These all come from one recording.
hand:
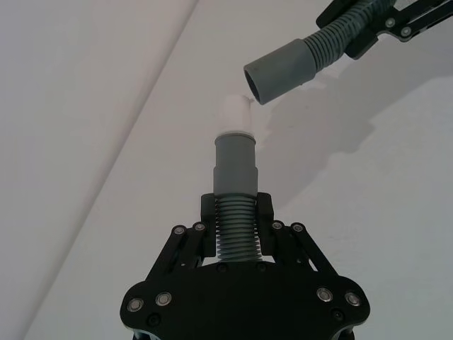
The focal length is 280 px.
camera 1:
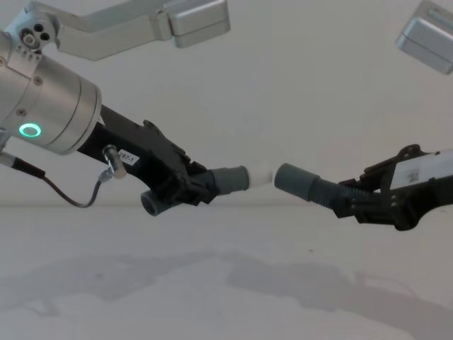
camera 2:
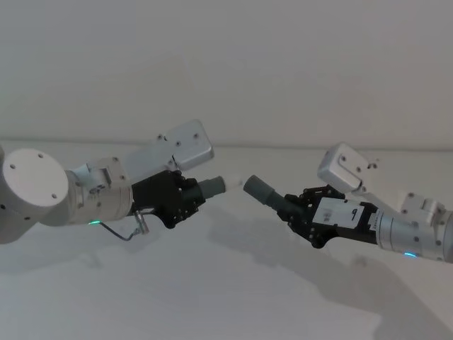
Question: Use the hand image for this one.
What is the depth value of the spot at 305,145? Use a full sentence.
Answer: The camera sees the spot at 305,145 at a depth of 25.0 cm.

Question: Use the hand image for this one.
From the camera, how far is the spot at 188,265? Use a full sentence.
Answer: The spot at 188,265 appears at a camera distance of 11.5 cm.

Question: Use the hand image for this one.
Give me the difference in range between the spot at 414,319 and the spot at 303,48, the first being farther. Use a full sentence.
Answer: Subtracting the depth of the spot at 303,48 from that of the spot at 414,319 gives 4.0 cm.

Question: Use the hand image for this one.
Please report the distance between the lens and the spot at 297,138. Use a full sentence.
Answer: The range from the camera to the spot at 297,138 is 25.5 cm.

